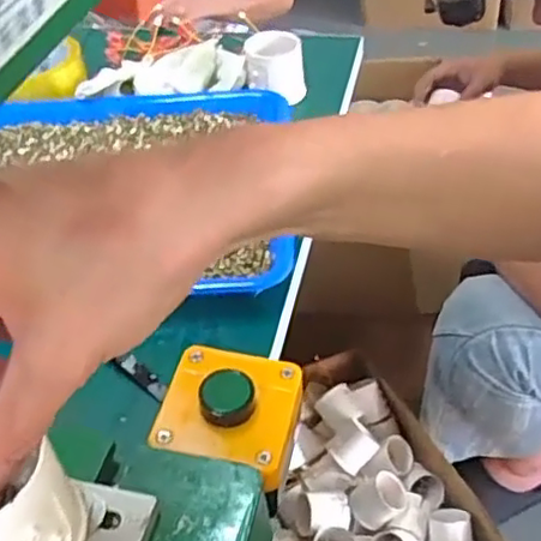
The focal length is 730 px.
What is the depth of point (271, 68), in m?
0.663
